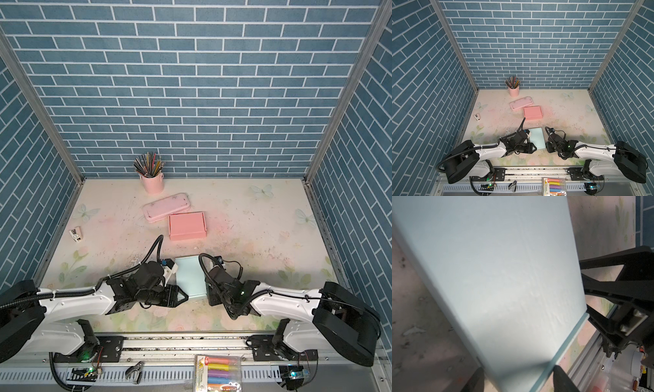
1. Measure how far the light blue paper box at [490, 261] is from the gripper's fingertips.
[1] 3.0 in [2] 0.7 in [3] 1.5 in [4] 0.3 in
1
